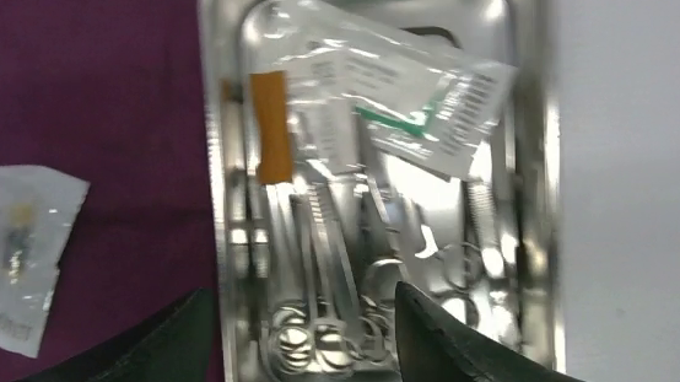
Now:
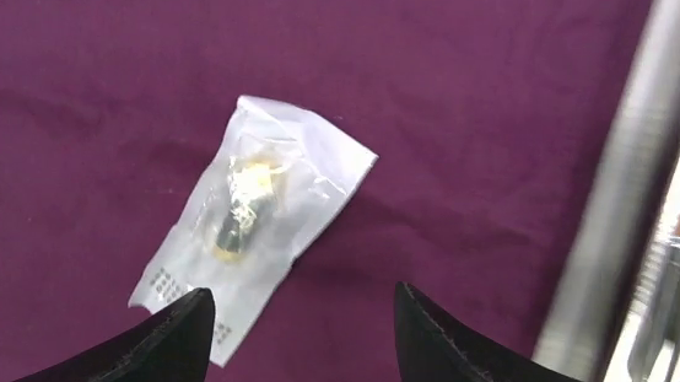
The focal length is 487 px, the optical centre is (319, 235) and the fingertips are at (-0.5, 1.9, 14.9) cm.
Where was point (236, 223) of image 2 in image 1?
[13, 252]
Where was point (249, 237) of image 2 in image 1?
[23, 258]
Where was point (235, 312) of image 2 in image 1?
[31, 314]
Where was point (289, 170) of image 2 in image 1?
[34, 206]
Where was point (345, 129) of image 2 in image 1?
[65, 171]
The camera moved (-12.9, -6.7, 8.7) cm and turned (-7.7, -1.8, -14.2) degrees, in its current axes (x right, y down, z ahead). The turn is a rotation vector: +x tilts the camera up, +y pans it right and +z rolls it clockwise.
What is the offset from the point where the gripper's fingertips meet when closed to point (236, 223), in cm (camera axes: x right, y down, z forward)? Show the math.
Match in image 1: (13, 252)
Lens distortion: small
With the camera's turn undone = (13, 252) rotated by (7.7, 1.8, 14.2) degrees = (43, 114)
Disparity in x = 43 − 236 = -193 px
Pixels from centre = 43 − 319 = -276 px
Depth = (focal length × move right − pixels from centre × move ahead) / disparity = (487 × (-12.9) − (-276) × 8.7) / (-193) = (-6282.3 − (-2401.2)) / (-193) = -3881.1 / (-193) = 20.1 cm
Right of the camera = (x − centre x) × depth / focal length = (236 − 319) × 20.1 / 487 = -3.4 cm
Down from the camera = (y − centre y) × depth / focal length = (223 − 235) × 20.1 / 487 = -0.5 cm
From the fingertips = (right, down, depth) − fingertips = (-3.4, -0.5, 20.1) − (-0.5, 1.9, 14.9) = (-2.9, -2.4, 5.2) cm
Would closing now pinch that exact spot? no
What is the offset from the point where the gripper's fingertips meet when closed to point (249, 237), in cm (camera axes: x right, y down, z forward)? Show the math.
Match in image 1: (23, 258)
Lens distortion: small
With the camera's turn undone = (23, 258) rotated by (7.7, 1.8, 14.2) degrees = (51, 122)
Disparity in x = 51 − 249 = -198 px
Pixels from centre = 51 − 319 = -268 px
Depth = (focal length × move right − pixels from centre × move ahead) / disparity = (487 × (-12.9) − (-268) × 8.7) / (-198) = (-6282.3 − (-2331.6)) / (-198) = -3950.7 / (-198) = 20.0 cm
Right of the camera = (x − centre x) × depth / focal length = (249 − 319) × 20.0 / 487 = -2.9 cm
Down from the camera = (y − centre y) × depth / focal length = (237 − 235) × 20.0 / 487 = 0.1 cm
From the fingertips = (right, down, depth) − fingertips = (-2.9, 0.1, 20.0) − (-0.5, 1.9, 14.9) = (-2.4, -1.8, 5.1) cm
Would closing now pinch that exact spot? no
